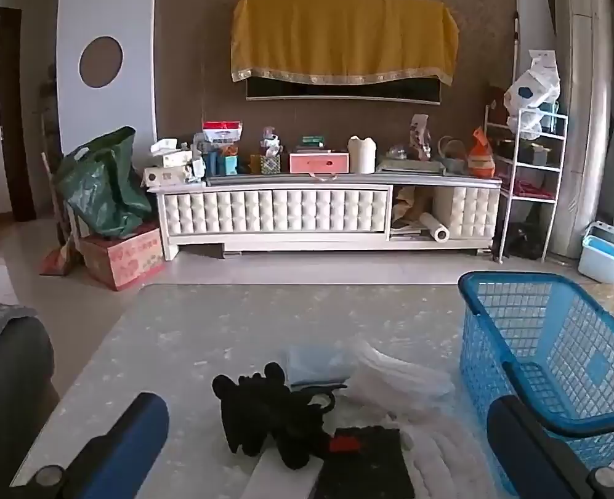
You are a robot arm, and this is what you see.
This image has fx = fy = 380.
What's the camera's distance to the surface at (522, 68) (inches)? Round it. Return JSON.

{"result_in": 67}

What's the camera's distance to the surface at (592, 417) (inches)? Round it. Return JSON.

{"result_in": 8}

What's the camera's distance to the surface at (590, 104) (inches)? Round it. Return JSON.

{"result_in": 58}

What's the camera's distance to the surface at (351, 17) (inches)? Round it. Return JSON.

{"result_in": 65}

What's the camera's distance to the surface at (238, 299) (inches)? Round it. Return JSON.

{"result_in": 25}

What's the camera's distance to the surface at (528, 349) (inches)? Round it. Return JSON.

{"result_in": 17}

